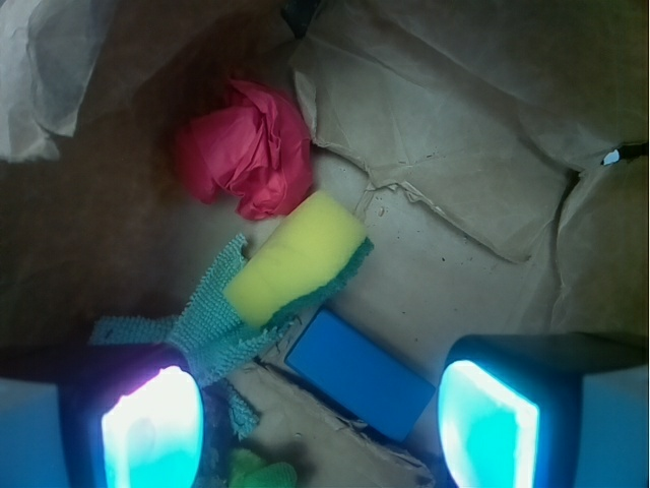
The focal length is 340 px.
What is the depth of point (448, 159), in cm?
16.0
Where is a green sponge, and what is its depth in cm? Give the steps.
Location: (299, 258)
Edges: (268, 240), (328, 296)
Size in pixels = √((328 − 268)² + (296 − 240)²) = 82 px
Actual size ≈ 2.8 cm
Depth = focal length × actual size ÷ size in pixels = 340 × 2.8 ÷ 82 = 11.6 cm
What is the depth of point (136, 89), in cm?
10.2
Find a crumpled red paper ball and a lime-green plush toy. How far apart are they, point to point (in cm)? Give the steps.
Crumpled red paper ball: at (248, 149), depth ≈ 11.4 cm
Lime-green plush toy: at (258, 470), depth ≈ 13.2 cm
Gap across the image ≈ 12.3 cm
Depth gap = 13.2 − 11.4 = 1.8 cm
Distance = √(gap across the image² + depth gap²) = √(12.3² + 1.8²) = 12.4 cm
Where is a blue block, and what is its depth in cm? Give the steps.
Location: (356, 371)
Edges: (301, 333), (418, 417)
Size in pixels = √((418 − 301)² + (417 − 333)²) = 144 px
Actual size ≈ 6.1 cm
Depth = focal length × actual size ÷ size in pixels = 340 × 6.1 ÷ 144 = 14.4 cm
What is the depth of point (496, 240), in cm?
15.2
